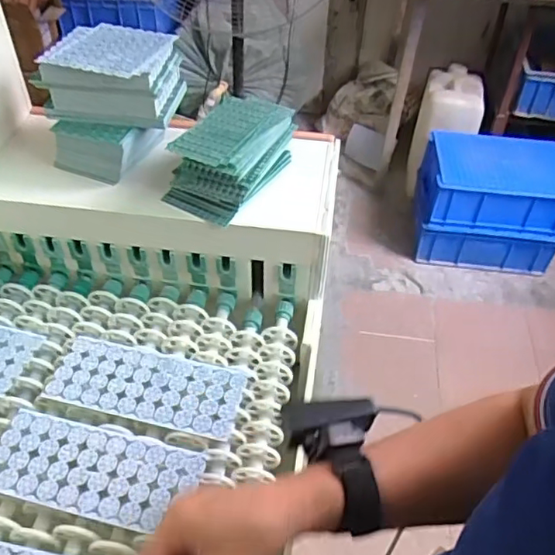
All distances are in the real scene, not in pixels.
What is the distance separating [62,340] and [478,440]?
0.45m

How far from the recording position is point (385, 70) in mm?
2399

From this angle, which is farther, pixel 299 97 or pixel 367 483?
pixel 299 97

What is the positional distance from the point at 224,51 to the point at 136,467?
7.161 feet

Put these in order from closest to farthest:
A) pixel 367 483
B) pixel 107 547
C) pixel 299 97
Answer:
1. pixel 367 483
2. pixel 107 547
3. pixel 299 97

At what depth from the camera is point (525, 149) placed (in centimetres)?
198.5

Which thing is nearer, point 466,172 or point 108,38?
point 108,38

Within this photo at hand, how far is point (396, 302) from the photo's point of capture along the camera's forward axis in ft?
6.62

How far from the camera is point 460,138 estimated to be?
6.492ft

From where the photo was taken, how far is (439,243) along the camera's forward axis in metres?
2.05

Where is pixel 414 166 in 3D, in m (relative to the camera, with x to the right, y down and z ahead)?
(0.518, -0.421, 2.187)

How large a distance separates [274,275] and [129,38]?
31.8cm

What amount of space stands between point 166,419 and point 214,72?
7.130 feet

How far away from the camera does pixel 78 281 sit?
2.378 ft

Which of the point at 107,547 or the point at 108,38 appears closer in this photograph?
the point at 107,547

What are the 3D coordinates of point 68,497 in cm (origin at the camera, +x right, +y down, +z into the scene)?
(-18.2, 19.1, 50.3)

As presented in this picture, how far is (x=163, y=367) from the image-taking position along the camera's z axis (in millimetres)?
603

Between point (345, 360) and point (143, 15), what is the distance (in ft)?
5.94

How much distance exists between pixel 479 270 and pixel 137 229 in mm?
1713

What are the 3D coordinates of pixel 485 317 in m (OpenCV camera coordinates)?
(0.714, 0.137, 1.980)

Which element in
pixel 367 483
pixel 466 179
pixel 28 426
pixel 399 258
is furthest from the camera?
pixel 399 258

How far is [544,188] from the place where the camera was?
1.86m

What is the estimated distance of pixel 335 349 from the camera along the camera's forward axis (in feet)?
6.05
